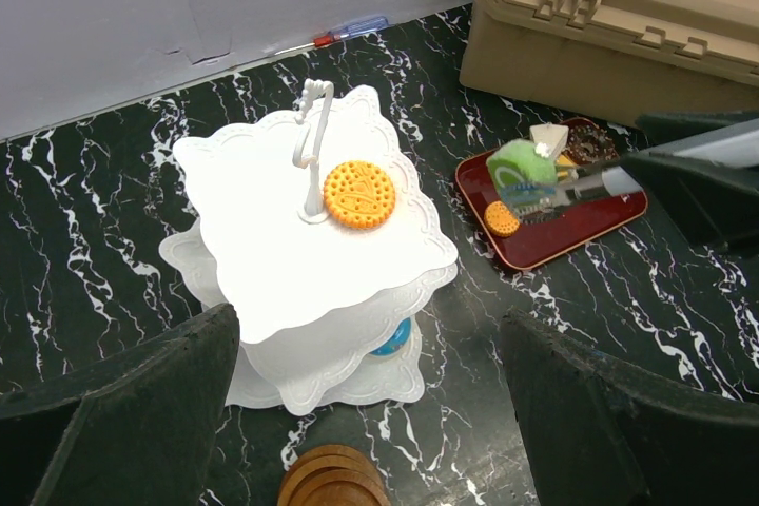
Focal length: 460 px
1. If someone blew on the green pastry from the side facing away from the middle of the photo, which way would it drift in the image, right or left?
left
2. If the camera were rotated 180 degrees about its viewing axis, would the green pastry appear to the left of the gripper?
yes
